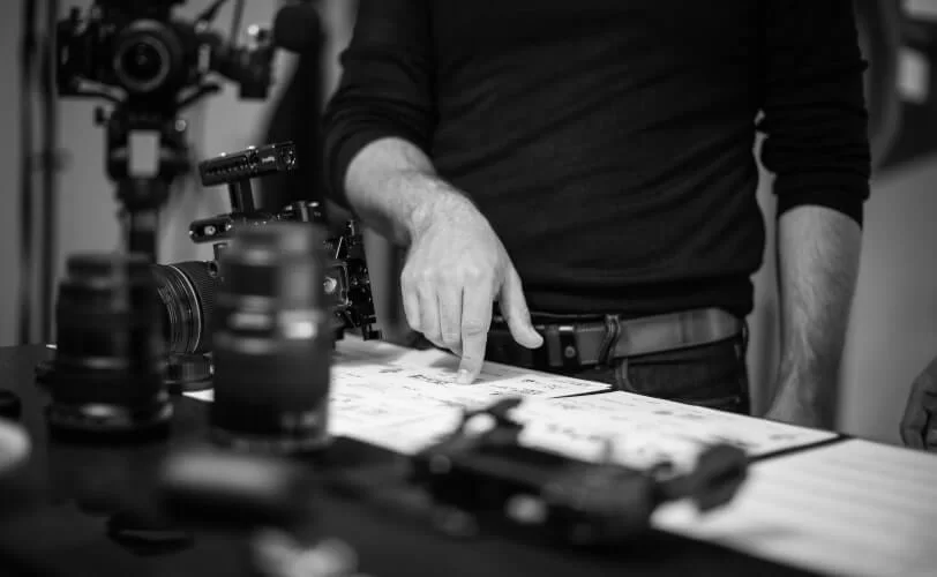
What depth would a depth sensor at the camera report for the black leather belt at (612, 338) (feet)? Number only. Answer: 4.8
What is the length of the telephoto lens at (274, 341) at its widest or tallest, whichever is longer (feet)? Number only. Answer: 0.5
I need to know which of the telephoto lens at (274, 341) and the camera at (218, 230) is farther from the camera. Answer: camera
